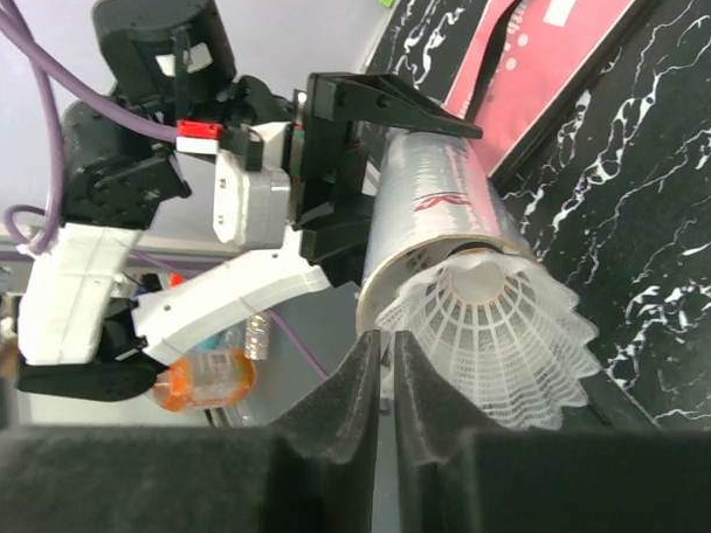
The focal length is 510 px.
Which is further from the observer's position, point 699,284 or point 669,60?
point 669,60

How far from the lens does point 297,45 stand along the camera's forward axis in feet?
2.340

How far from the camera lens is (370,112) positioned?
302 mm

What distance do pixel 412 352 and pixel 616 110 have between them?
1.353ft

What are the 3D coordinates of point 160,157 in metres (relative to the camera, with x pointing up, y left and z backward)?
(0.071, 0.127, -0.341)

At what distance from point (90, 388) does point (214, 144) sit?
13.80 inches

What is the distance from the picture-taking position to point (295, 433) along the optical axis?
76mm

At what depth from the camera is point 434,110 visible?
34.0 cm

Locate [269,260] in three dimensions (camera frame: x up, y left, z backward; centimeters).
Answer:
(0.6, 8.5, -51.7)

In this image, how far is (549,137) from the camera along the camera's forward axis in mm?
482

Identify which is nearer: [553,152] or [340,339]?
[553,152]

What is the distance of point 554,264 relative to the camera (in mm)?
470

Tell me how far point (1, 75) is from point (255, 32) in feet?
0.955

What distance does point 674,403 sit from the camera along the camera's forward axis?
38.0 cm

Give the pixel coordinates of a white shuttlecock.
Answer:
(498, 333)

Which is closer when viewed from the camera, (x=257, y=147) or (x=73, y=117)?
(x=257, y=147)

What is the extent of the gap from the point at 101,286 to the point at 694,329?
1.553ft

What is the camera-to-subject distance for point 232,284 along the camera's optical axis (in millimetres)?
516
